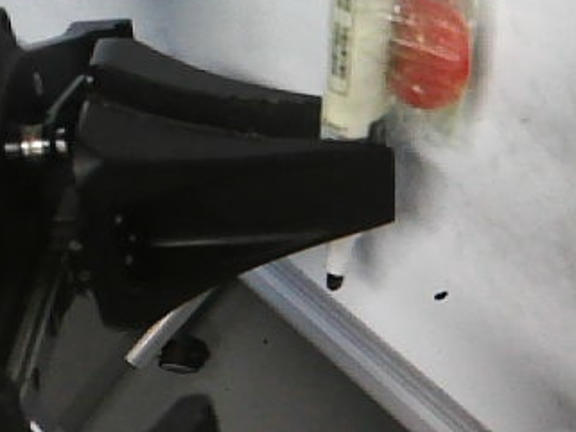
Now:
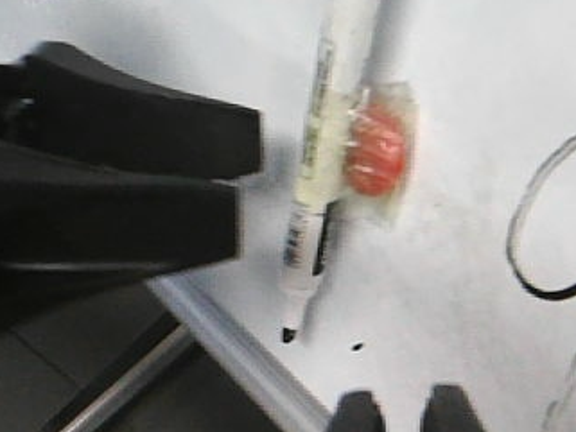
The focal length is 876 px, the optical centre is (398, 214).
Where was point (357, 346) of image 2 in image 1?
[441, 295]
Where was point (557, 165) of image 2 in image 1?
out of view
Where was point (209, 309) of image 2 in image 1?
hidden
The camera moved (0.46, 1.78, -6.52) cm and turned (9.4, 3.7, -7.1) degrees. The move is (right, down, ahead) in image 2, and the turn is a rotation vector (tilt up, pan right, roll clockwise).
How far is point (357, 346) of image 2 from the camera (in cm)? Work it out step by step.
Match in image 1: (441, 295)
Lens distortion: small
Corrected for the turn = (441, 295) rotated by (-9.4, -3.7, 7.1) degrees = (365, 444)
Disparity in y = 444 − 346 = 98 px
Pixels from centre = 444 − 214 = 230 px
Depth = (focal length × move down − pixels from centre × move ahead) / disparity = (876 × 1.78 − 230 × (-6.52)) / 98 = (1559.28 − (-1499.6)) / 98 = 3058.88 / 98 = 31.2 cm
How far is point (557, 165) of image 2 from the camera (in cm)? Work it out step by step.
Match in image 1: out of view, so can't triangulate
Depth by eye ≈ 24.1 cm
